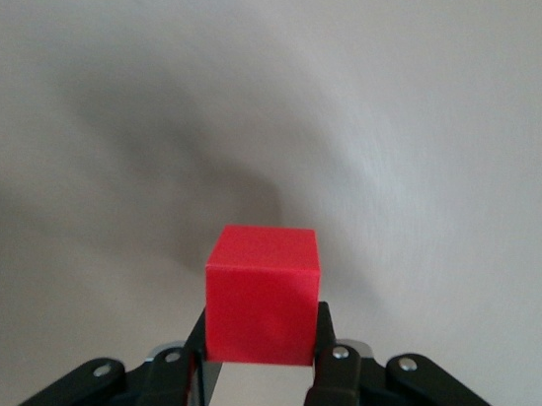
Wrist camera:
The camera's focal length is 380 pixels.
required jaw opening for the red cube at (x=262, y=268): 3.5 cm.
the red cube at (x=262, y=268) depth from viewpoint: 11.7 cm.
